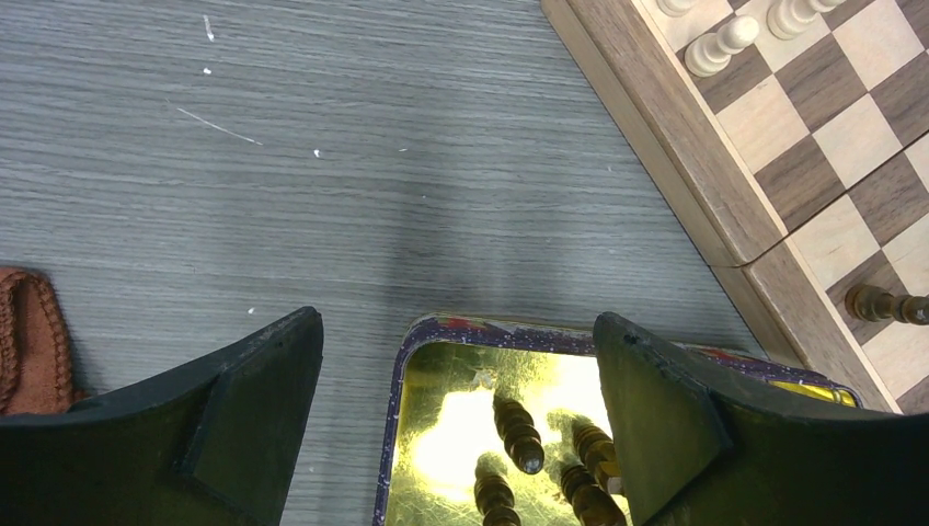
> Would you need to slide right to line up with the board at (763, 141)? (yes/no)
yes
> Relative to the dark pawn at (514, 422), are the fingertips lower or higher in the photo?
higher
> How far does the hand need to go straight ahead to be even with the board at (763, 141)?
79 mm
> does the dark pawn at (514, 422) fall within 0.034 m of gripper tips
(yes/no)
no
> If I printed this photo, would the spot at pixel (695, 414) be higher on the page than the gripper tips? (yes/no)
no
